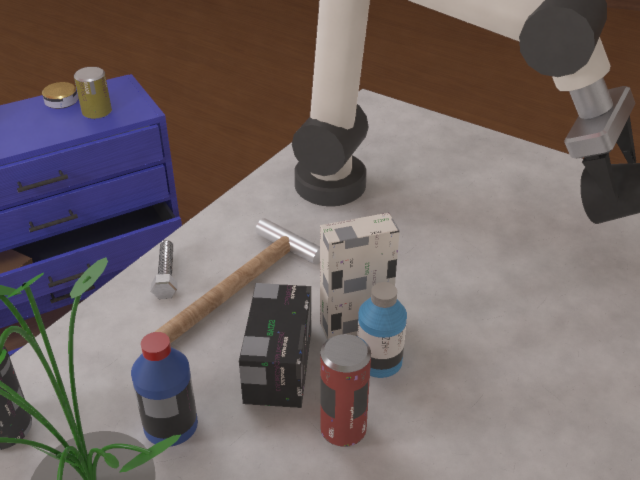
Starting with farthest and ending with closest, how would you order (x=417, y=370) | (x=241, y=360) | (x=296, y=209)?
(x=296, y=209), (x=417, y=370), (x=241, y=360)

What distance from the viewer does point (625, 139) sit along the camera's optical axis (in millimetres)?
1065

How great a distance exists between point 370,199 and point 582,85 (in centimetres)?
39.5

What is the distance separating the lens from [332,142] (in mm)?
1162

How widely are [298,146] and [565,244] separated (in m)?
0.42

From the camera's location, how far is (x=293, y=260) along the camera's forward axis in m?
1.13

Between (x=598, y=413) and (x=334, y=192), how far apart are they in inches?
19.88

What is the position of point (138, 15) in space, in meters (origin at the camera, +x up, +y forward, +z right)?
(1.129, 3.945, -0.913)

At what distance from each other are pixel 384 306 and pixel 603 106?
38.3 cm

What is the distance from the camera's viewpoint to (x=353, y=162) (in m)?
1.27

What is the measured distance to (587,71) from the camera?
95.5cm

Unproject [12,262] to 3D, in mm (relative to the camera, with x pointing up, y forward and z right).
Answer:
(-58, 2029, -795)

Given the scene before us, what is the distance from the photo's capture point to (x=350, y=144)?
118.1 centimetres

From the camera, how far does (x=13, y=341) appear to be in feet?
7.16

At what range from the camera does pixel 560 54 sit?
938 millimetres

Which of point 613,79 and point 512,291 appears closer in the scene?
point 512,291

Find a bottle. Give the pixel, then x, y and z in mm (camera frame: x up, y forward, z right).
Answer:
(164, 390), at (-158, 825, -164)

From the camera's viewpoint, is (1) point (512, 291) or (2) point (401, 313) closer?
(2) point (401, 313)
